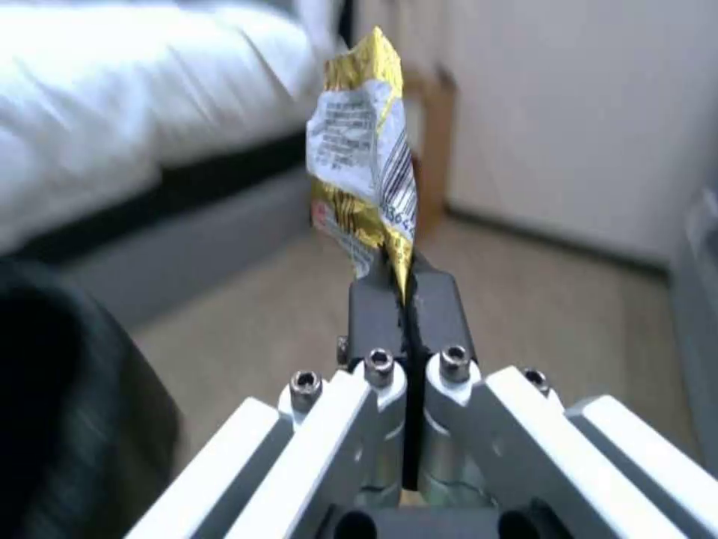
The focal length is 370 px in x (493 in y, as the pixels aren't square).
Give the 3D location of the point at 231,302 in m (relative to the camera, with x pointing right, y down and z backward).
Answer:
(-0.380, 0.070, -1.072)

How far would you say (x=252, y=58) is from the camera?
107.0cm

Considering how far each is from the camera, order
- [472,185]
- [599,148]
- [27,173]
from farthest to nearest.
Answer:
1. [472,185]
2. [599,148]
3. [27,173]

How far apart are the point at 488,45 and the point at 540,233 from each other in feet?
1.913

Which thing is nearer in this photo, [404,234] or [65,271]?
[404,234]

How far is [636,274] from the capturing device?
4.304ft

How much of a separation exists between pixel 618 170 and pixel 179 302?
1473mm

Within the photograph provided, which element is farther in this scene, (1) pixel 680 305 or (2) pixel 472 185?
(2) pixel 472 185

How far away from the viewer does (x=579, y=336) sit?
102.7cm

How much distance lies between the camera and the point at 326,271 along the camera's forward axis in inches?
48.46

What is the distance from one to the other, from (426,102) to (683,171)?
0.840 metres

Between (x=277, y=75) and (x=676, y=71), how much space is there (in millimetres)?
1225

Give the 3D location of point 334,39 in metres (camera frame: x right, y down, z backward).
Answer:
(-0.106, -0.717, -1.497)

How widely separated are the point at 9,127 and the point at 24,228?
15.3cm

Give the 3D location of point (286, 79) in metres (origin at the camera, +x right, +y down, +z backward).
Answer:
(-0.226, -0.441, -1.115)

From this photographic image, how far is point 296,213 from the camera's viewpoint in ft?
4.413

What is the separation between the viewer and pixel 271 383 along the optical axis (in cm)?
83.7

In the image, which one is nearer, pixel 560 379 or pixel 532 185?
pixel 560 379

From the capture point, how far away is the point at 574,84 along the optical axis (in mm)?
1257

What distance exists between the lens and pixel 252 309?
41.40 inches

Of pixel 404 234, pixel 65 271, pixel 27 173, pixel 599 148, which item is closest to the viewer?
pixel 404 234

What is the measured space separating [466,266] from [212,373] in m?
0.877

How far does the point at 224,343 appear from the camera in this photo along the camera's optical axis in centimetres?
93.5
